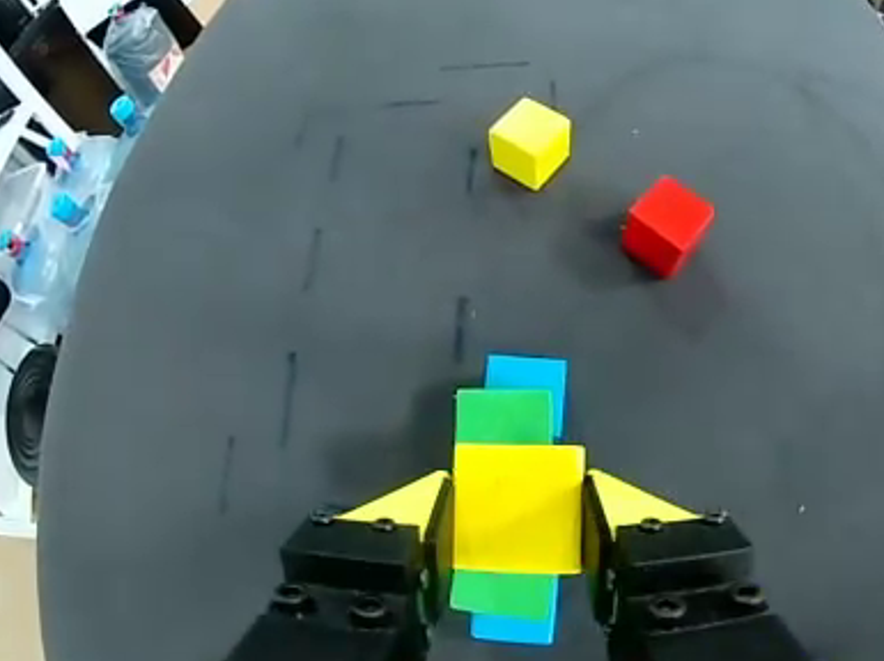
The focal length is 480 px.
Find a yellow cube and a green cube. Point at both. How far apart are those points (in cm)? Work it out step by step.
Yellow cube: pixel (531, 134), depth ≈ 23.0 cm
Green cube: pixel (497, 416), depth ≈ 14.8 cm
Difference across the image ≈ 11.8 cm
Depth difference = 23.0 − 14.8 = 8.2 cm
Straight-line distance = √(difference across the image² + depth difference²) = √(11.8² + 8.2²) = 14.4 cm
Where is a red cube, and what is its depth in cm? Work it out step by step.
Location: (664, 228)
Edge pixels: (634, 204), (694, 246)
Apparent span = √((694 − 634)² + (246 − 204)²) = 73 px
Physical span ≈ 3.3 cm
Depth = focal length × physical span / apparent span = 480 × 3.3 / 73 = 21.7 cm
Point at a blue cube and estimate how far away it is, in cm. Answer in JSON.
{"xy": [522, 375], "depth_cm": 18.4}
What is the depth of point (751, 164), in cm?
25.5
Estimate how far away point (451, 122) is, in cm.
27.5
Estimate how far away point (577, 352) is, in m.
0.216
